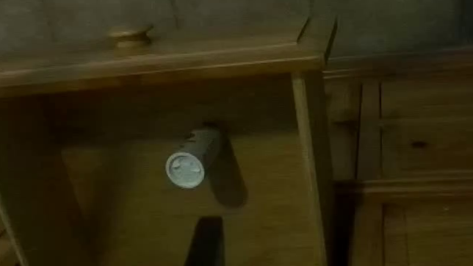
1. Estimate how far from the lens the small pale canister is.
approx. 53.4cm
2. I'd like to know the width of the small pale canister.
approx. 3.7cm
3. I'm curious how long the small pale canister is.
approx. 7.3cm
